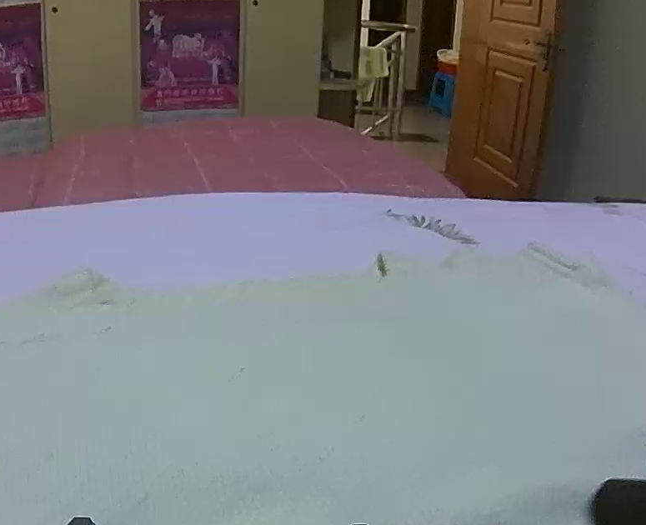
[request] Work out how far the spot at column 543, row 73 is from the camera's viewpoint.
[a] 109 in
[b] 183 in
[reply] [a] 109 in
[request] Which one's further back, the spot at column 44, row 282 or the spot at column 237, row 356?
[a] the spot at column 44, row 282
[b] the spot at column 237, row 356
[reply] [a] the spot at column 44, row 282
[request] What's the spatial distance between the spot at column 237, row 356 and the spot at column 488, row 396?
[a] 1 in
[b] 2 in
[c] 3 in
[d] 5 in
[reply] [c] 3 in
